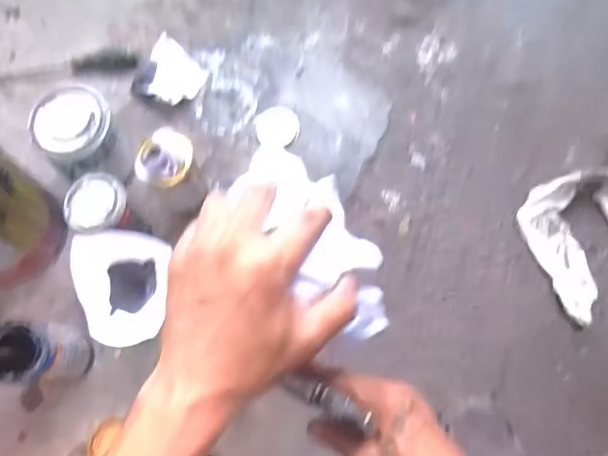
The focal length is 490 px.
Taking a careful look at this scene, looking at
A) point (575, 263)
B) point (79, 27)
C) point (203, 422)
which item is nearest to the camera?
point (203, 422)

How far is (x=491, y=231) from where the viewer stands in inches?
29.48

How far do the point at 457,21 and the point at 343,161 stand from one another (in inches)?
12.56

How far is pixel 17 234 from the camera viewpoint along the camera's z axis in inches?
23.26

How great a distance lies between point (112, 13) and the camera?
828 mm

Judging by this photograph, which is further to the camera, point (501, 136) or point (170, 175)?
point (501, 136)

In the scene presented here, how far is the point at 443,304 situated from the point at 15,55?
785 mm

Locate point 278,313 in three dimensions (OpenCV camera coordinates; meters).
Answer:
(-0.015, 0.049, 0.283)

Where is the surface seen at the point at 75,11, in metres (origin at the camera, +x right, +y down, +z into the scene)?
(-0.391, -0.371, 0.825)

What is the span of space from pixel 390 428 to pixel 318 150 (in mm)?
478

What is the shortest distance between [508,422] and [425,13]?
0.64m

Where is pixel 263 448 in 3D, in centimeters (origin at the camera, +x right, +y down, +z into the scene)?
(-5.3, 28.3, 63.2)

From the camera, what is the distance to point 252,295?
0.915 feet

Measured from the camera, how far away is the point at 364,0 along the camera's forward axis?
84.3cm

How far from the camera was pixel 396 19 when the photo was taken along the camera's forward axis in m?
0.83

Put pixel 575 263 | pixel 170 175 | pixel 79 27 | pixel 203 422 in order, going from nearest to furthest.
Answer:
pixel 203 422
pixel 170 175
pixel 575 263
pixel 79 27

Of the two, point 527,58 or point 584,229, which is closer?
point 584,229

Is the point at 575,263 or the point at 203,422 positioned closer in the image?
the point at 203,422

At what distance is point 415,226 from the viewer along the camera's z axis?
73.9cm

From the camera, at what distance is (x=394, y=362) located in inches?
27.28

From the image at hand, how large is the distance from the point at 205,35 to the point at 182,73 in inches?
3.48

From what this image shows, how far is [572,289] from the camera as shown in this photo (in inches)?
28.12

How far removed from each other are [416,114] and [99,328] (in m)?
0.55
